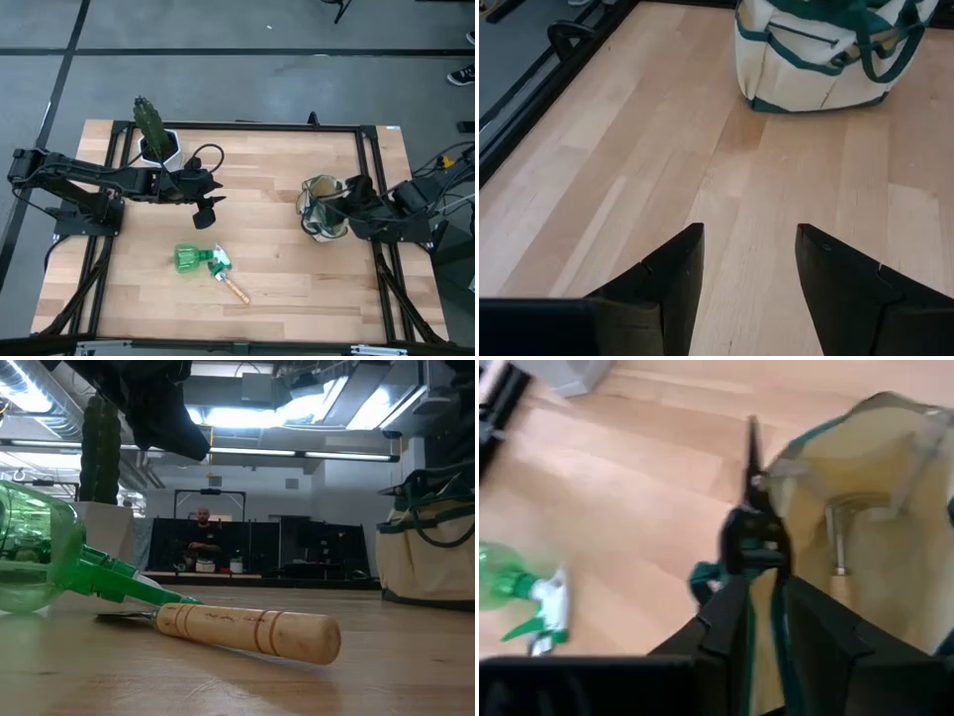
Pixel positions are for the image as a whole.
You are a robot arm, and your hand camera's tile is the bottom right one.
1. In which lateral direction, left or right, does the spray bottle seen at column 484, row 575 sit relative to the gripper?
left
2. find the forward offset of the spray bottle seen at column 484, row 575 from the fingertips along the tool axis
0.249 m
